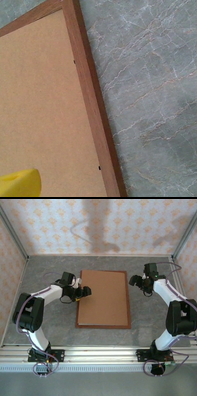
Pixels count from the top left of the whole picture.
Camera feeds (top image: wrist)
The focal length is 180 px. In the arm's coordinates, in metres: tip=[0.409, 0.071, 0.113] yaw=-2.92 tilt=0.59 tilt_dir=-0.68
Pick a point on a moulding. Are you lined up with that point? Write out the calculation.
Moulding: pixel (93, 106)
Going straight down, the gripper lands at: (158, 144)
Offset right in the picture ≈ -0.069 m
Offset up in the picture ≈ 0.038 m
Picture right, in the arm's axes = (cos(yaw), sin(yaw)) = (cos(-2.92), sin(-2.92)) = (-0.976, -0.220)
Picture up, in the arm's axes = (-sin(yaw), cos(yaw)) = (0.220, -0.976)
Move = offset right × picture right + offset up × picture up = -0.069 × (-0.976, -0.220) + 0.038 × (0.220, -0.976) = (0.076, -0.022) m
Goal = tip + move = (0.409, 0.071) + (0.076, -0.022) = (0.485, 0.049) m
Distance to move = √(0.076² + (-0.022)²) = 0.079 m
Lined up (within 0.02 m)? 0.079 ≥ 0.02, so no
